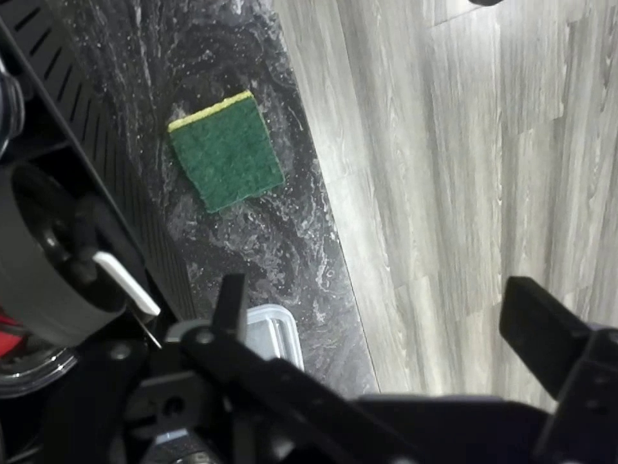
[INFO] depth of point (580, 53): 153 cm
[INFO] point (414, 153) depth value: 152 cm
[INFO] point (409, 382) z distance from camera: 224 cm
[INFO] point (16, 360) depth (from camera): 31 cm
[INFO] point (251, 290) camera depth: 47 cm
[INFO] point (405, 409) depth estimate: 9 cm
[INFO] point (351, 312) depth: 53 cm
